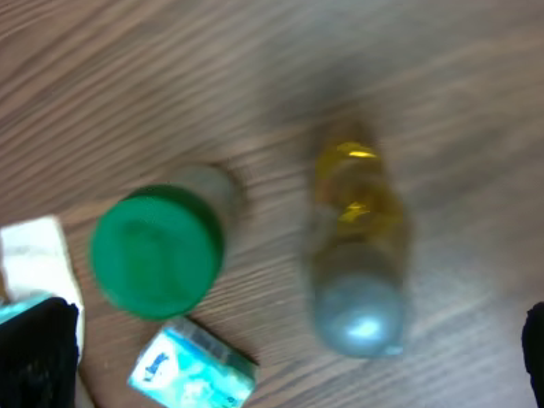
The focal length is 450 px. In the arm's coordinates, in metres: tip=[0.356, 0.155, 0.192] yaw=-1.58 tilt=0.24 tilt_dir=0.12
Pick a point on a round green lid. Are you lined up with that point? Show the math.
Round green lid: at (155, 245)
Going straight down, the gripper lands at: (322, 161)
Error right in the image ≈ -0.081 m
Error up in the image ≈ -0.031 m
Image right, in the arm's axes = (cos(yaw), sin(yaw)) = (cos(-1.58), sin(-1.58)) = (-0.009, -1.000)
Image up, in the arm's axes = (-sin(yaw), cos(yaw)) = (1.000, -0.009)
Move = error right × image right + error up × image up = -0.081 × (-0.009, -1.000) + (-0.031) × (1.000, -0.009) = (-0.030, 0.081) m
Goal = tip + move = (0.356, 0.155) + (-0.030, 0.081) = (0.326, 0.236) m
Length of the move = √((-0.030)² + 0.081²) = 0.086 m
Lined up (within 0.02 m)? 0.086 ≥ 0.02, so no
